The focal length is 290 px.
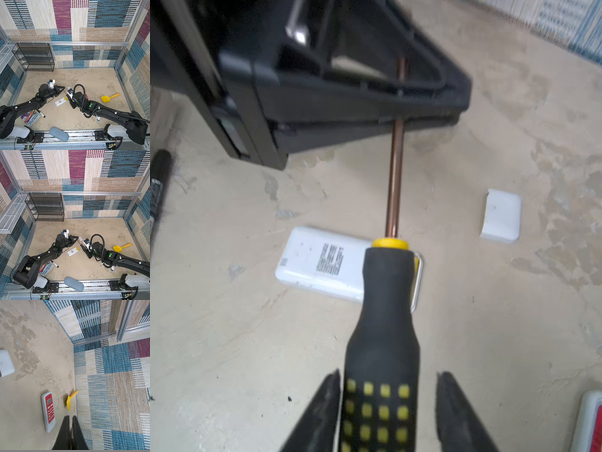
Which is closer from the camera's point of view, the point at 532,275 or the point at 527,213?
the point at 532,275

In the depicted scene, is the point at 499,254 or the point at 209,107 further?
the point at 499,254

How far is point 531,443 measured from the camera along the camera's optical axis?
209 millimetres

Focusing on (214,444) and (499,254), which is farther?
(499,254)

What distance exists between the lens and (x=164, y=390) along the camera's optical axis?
0.782 ft

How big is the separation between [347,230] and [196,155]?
20.8cm

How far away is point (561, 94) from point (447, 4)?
25.4cm

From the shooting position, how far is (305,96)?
9.6 centimetres

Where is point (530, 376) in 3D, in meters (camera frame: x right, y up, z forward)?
(0.127, -0.115, 0.229)

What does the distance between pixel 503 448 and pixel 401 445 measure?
0.606ft

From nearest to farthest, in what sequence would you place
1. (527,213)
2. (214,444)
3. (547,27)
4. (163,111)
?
(214,444) < (527,213) < (163,111) < (547,27)

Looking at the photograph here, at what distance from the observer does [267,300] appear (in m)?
0.269

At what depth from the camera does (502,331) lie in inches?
9.69

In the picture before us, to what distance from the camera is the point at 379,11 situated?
113 millimetres

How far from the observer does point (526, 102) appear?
0.375m

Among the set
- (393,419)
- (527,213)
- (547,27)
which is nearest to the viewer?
(393,419)

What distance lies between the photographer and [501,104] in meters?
0.376

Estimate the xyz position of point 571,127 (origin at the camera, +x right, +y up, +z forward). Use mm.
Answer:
(247, 115, 352)

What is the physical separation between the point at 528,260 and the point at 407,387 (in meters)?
0.238

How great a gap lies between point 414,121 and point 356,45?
0.042m

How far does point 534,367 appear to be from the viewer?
0.762 feet

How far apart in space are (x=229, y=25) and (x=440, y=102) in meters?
0.075

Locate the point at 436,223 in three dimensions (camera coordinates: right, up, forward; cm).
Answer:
(6.4, 0.2, 29.7)
